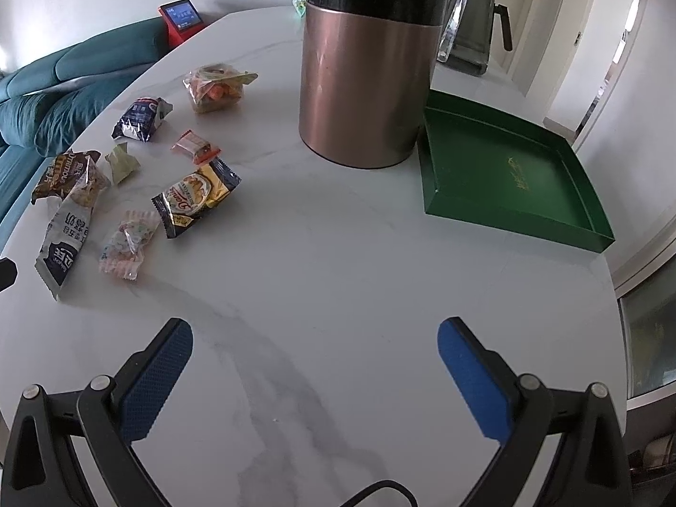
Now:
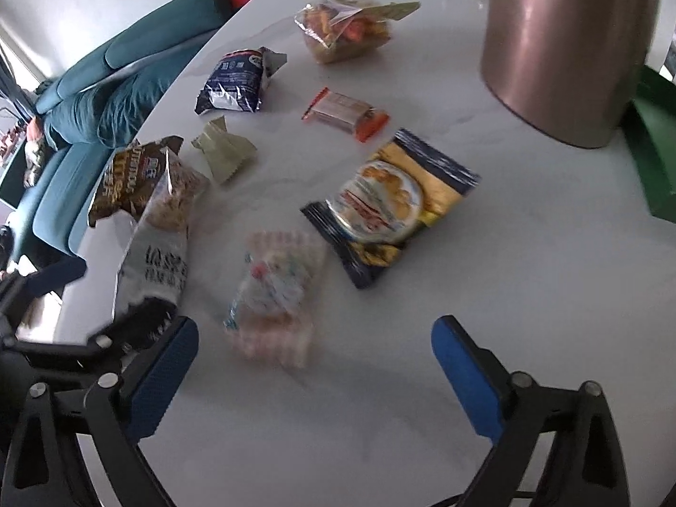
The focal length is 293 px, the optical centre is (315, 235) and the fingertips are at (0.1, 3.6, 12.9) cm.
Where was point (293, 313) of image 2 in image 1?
[135, 250]
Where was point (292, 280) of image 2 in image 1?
[138, 233]
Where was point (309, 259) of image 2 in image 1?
[150, 225]
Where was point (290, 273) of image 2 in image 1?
[138, 230]
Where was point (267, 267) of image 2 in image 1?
[127, 226]
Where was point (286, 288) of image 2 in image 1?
[134, 237]
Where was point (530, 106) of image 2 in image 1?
[318, 142]
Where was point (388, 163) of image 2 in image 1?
[200, 175]
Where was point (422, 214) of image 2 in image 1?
[207, 200]
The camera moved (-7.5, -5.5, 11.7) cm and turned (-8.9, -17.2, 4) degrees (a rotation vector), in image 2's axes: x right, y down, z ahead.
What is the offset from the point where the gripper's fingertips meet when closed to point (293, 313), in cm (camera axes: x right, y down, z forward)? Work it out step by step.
In image 1: (135, 250)
Lens distortion: large, but it has little effect on this depth
Without the rotation = (135, 250) rotated by (8.9, 17.2, -4) degrees = (240, 213)
Parallax in y = 213 − 313 = -100 px
Pixels from centre = 213 − 235 = -22 px
Depth = (focal length × move down − pixels from centre × move ahead) / parallax = (293 × (-5.5) − (-22) × 11.7) / (-100) = (-1611.5 − (-257.4)) / (-100) = -1354.1 / (-100) = 13.5 cm
Right of the camera = (x − centre x) × depth / focal length = (293 − 315) × 13.5 / 293 = -1.0 cm
Down from the camera = (y − centre y) × depth / focal length = (313 − 235) × 13.5 / 293 = 3.6 cm
From the fingertips = (right, down, depth) − fingertips = (-1.0, 3.6, 13.5) − (0.1, 3.6, 12.9) = (-1.1, 0.0, 0.6) cm
Between the fingers? maybe
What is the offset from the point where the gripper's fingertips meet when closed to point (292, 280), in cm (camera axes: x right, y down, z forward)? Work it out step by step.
In image 1: (138, 233)
Lens distortion: large, but it has little effect on this depth
Without the rotation = (138, 233) rotated by (8.9, 17.2, -4) degrees = (240, 198)
Parallax in y = 198 − 280 = -82 px
Pixels from centre = 198 − 235 = -37 px
Depth = (focal length × move down − pixels from centre × move ahead) / parallax = (293 × (-5.5) − (-37) × 11.7) / (-82) = (-1611.5 − (-432.9)) / (-82) = -1178.6 / (-82) = 14.4 cm
Right of the camera = (x − centre x) × depth / focal length = (292 − 315) × 14.4 / 293 = -1.1 cm
Down from the camera = (y − centre y) × depth / focal length = (280 − 235) × 14.4 / 293 = 2.2 cm
From the fingertips = (right, down, depth) − fingertips = (-1.1, 2.2, 14.4) − (0.1, 3.6, 12.9) = (-1.2, -1.4, 1.5) cm
Between the fingers? no
